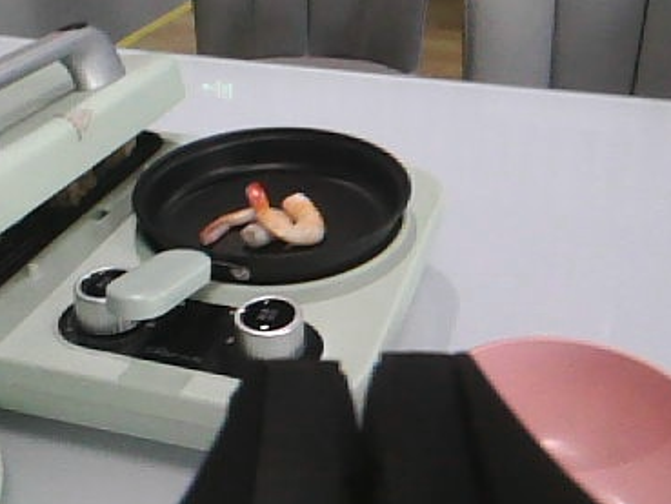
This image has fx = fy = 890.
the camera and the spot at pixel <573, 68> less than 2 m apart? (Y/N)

Y

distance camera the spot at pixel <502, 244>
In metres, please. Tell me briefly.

Looks like 0.625 m.

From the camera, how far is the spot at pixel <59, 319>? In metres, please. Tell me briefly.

The camera is 0.447 m from the spot at pixel <59, 319>.

